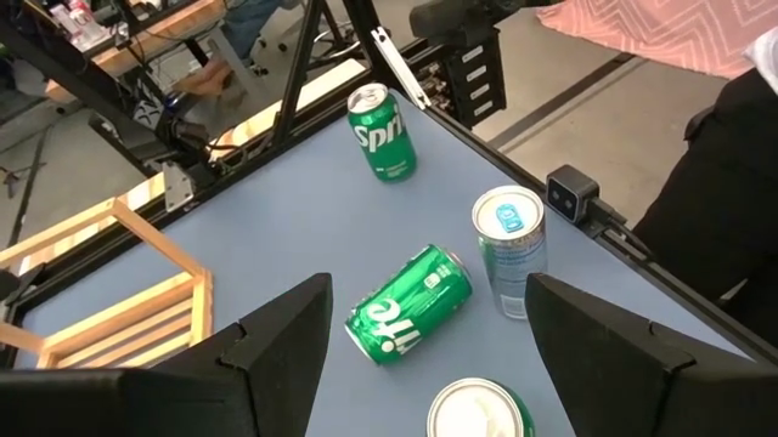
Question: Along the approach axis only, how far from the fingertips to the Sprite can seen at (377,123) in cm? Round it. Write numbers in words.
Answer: Forty centimetres.

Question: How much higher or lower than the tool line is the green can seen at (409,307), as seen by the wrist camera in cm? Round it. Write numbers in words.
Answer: Down by fourteen centimetres.

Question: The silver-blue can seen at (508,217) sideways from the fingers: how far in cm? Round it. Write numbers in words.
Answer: Right by eight centimetres.

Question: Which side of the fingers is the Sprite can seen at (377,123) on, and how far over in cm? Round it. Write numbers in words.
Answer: Left by three centimetres.

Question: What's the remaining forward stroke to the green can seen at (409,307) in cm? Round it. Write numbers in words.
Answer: Twenty-two centimetres.

